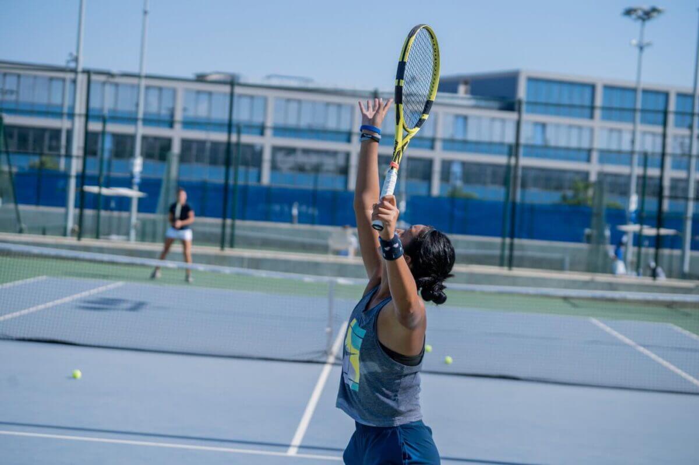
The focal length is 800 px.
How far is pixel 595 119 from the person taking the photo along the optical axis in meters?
46.4

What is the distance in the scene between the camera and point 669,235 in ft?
71.4

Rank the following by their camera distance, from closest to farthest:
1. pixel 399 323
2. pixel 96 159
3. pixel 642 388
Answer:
pixel 399 323 → pixel 642 388 → pixel 96 159

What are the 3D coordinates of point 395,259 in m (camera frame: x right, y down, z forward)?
(0.14, 0.08, 2.44)

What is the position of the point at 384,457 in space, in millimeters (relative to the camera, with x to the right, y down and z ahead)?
(119, 775, 2740)

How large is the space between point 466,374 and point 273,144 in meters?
20.1

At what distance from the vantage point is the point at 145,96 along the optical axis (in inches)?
1363

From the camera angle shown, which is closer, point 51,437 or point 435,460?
point 435,460

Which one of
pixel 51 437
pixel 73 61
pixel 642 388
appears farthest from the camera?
pixel 73 61

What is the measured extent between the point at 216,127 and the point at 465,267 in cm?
1801

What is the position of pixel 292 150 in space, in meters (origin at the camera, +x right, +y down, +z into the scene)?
(-1.88, -2.70, 26.09)

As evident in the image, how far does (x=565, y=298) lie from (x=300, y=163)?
10299 millimetres

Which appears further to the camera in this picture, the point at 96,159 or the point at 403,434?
the point at 96,159

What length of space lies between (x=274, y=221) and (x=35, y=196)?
6.54 m

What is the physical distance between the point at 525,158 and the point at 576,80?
1366 inches

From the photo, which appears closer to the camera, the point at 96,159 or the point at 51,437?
the point at 51,437

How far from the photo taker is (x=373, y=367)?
2.75 metres

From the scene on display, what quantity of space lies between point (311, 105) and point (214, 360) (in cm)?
2472

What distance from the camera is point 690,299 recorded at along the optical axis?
8008 mm

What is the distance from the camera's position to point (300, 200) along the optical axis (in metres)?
22.6

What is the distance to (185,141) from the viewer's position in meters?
29.1

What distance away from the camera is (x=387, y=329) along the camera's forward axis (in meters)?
2.64

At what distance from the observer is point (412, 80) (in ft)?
11.9
